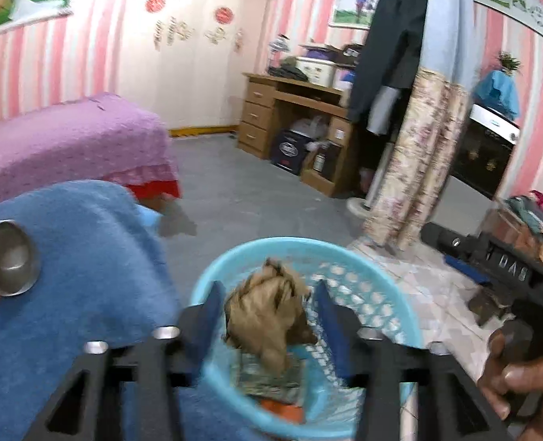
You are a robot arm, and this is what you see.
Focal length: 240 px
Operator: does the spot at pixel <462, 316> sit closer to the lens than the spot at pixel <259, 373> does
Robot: no
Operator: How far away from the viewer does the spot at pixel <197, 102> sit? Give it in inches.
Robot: around 86.9 inches
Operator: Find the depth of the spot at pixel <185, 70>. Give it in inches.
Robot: around 76.1 inches
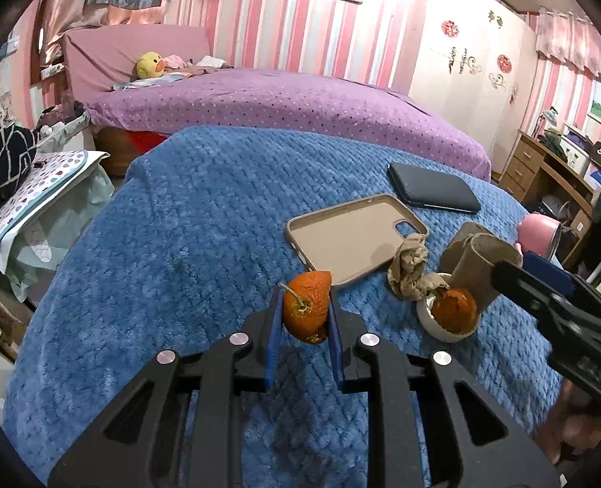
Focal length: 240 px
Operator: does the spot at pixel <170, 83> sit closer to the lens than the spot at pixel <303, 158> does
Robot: no
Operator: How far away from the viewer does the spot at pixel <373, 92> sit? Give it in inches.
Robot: around 52.2 inches
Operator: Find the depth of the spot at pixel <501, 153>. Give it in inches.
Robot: around 74.3 inches
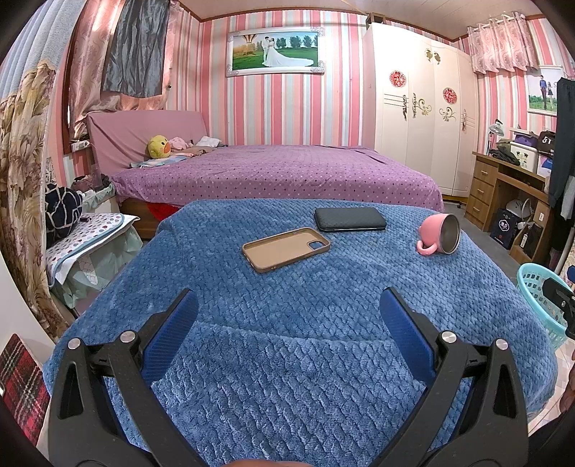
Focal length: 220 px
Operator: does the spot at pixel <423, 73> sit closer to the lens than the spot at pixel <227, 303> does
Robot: no
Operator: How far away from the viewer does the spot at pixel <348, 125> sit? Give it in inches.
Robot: around 104.2 inches
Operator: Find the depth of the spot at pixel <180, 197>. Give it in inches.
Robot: around 44.3 inches
